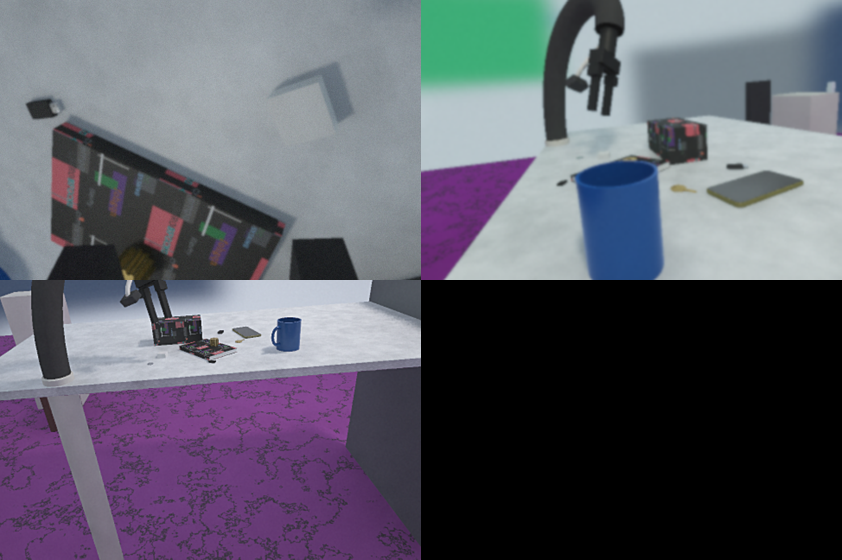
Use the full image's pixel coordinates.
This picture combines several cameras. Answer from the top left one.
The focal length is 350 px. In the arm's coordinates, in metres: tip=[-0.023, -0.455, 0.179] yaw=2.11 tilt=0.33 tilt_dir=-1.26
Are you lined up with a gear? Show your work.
Gear: at (136, 269)
Spot straight below the gripper: (279, 124)
Gap right in the image ≈ -0.102 m
Gap up in the image ≈ -0.121 m
Image right, in the arm's axes = (cos(yaw), sin(yaw)) = (cos(2.11), sin(2.11)) = (-0.513, 0.858)
Image up, in the arm's axes = (-sin(yaw), cos(yaw)) = (-0.858, -0.513)
Move = gap right × image right + gap up × image up = -0.102 × (-0.513, 0.858) + (-0.121) × (-0.858, -0.513) = (0.156, -0.025) m
New position = tip + move = (-0.023, -0.455) + (0.156, -0.025) = (0.133, -0.480) m
Distance to move = √(0.156² + (-0.025)²) = 0.158 m
Lined up (within 0.02 m)? 0.158 ≥ 0.02, so no
